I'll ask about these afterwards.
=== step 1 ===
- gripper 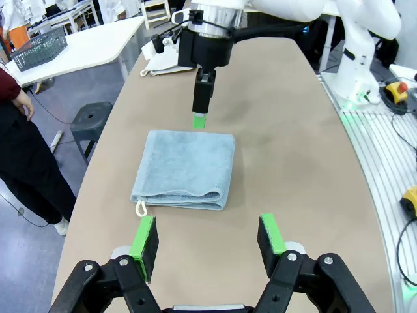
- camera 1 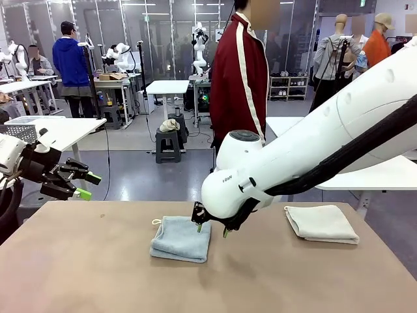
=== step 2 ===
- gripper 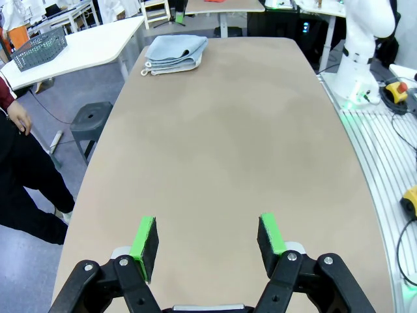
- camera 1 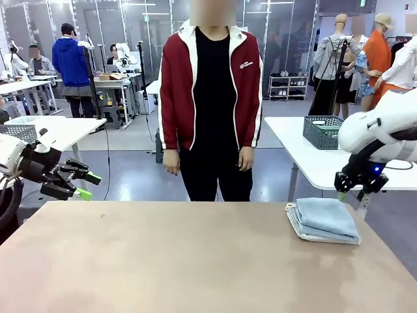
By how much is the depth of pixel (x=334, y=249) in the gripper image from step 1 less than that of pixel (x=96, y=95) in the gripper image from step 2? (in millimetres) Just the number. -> 1927
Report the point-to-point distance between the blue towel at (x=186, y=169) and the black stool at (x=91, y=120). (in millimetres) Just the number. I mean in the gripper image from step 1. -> 1147
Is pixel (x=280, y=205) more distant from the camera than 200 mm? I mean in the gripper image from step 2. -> Yes
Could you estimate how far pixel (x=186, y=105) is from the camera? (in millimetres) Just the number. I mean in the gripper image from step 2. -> 585
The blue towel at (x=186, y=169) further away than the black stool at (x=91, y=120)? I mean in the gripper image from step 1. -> No
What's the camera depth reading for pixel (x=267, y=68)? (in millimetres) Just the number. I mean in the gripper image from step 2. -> 674
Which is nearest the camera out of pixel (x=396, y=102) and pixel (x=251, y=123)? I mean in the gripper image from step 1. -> pixel (x=251, y=123)
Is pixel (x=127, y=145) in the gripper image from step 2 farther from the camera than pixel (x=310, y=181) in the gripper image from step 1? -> Yes
